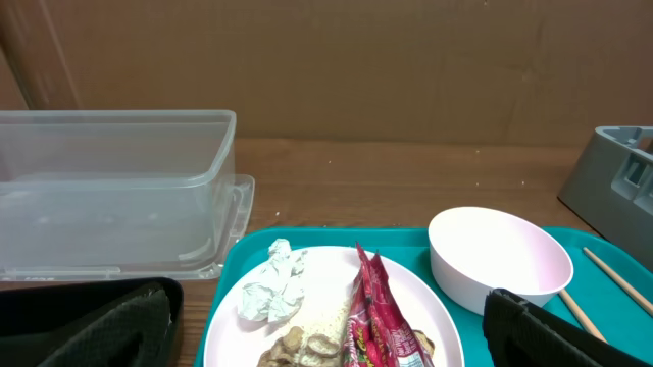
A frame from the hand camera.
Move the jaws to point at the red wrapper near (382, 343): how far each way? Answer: 3.7 centimetres right; 12.0 centimetres down.
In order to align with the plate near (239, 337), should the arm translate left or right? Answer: Left.
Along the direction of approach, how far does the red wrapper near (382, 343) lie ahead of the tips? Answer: Roughly 8.0 centimetres.
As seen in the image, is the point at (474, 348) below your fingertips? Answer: Yes.
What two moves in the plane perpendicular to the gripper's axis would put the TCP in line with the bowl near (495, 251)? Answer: 17.5 centimetres right; 14.1 centimetres down.
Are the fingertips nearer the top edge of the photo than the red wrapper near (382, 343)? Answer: Yes.
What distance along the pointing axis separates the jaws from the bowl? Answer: Roughly 20.6 centimetres.
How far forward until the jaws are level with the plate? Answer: Roughly 10.4 centimetres.
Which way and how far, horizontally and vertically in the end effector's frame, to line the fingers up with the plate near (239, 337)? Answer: 6.7 centimetres left; 14.5 centimetres down.
